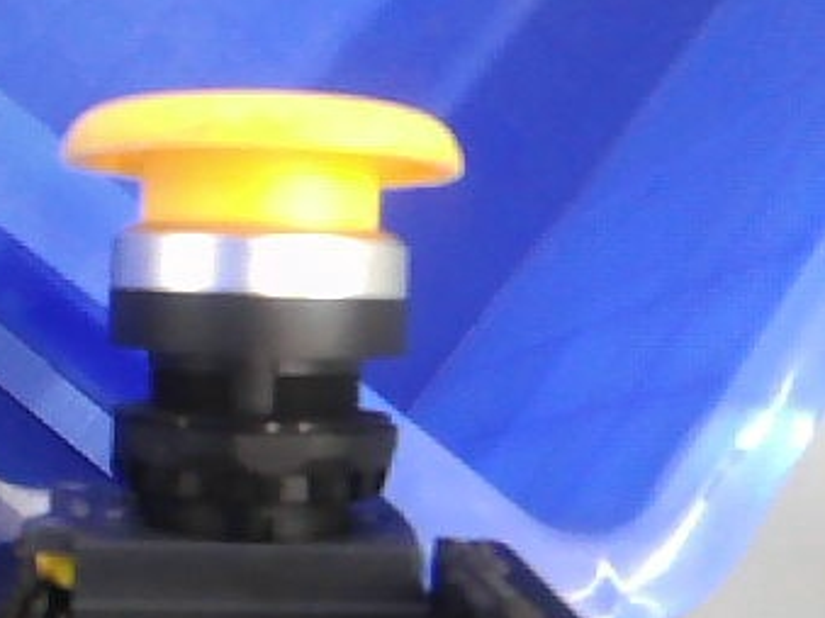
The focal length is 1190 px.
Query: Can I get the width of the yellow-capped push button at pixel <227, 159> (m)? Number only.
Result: 0.013
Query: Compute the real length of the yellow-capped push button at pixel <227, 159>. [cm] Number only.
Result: 3.8
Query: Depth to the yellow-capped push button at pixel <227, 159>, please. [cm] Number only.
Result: 10.8
